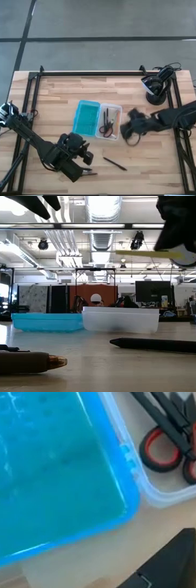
<question>I want to know how far the surface at (81,523) is from the camera.</question>
<answer>Approx. 28.3 cm</answer>
<question>Compute the norm of the vector from the surface at (178,434) to the surface at (44,453).</question>
<answer>Approx. 11.5 cm</answer>
<question>Check whether the distance from the camera to the surface at (142,455) exceeds 20 cm. Write 1 for yes and 0 for no.</question>
<answer>1</answer>
<question>What's the distance to the surface at (73,458) from the camera position?</question>
<answer>Approx. 30.8 cm</answer>
<question>Does the camera see the surface at (44,453) at a greater distance than the surface at (161,573)? Write 1 for yes and 0 for no.</question>
<answer>1</answer>
<question>How far is the surface at (161,573) located from the surface at (81,523)?</question>
<answer>Approx. 21.2 cm</answer>
<question>How far away from the viewer does the surface at (2,478) sit?</question>
<answer>Approx. 30.1 cm</answer>
<question>For this image, is the surface at (178,434) less than 18 cm away from the camera? Write 1 for yes and 0 for no.</question>
<answer>0</answer>
